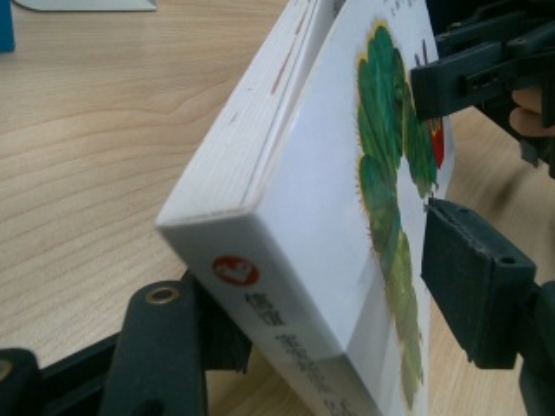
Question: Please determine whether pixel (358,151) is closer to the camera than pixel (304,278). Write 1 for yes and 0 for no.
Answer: 0

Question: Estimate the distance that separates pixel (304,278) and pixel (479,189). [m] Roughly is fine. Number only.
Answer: 0.29

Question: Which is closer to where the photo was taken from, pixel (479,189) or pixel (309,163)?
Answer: pixel (309,163)

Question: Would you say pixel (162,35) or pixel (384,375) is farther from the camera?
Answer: pixel (162,35)

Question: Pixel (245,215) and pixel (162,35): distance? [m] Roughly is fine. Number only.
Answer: 0.24

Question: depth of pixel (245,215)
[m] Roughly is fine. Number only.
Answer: 0.05

